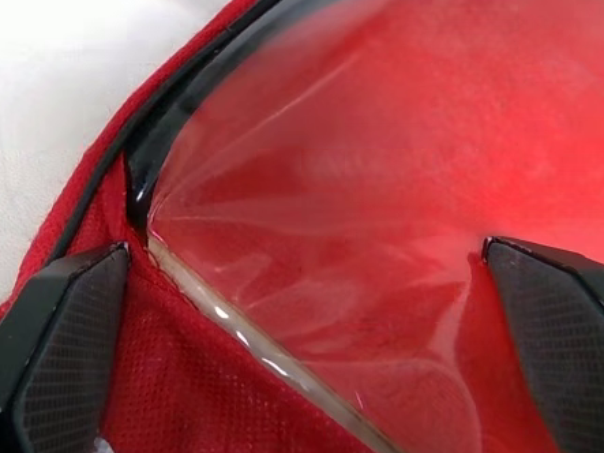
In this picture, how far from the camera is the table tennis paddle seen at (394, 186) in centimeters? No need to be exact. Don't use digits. eleven centimetres
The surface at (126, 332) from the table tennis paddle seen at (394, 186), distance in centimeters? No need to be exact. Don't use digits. six centimetres
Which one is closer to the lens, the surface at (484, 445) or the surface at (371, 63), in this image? the surface at (484, 445)
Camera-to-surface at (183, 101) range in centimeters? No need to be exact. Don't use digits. eleven centimetres
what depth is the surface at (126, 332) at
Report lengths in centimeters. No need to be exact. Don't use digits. nine centimetres
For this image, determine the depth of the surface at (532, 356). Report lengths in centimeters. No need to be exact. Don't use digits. nine centimetres
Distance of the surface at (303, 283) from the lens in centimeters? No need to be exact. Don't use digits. ten centimetres
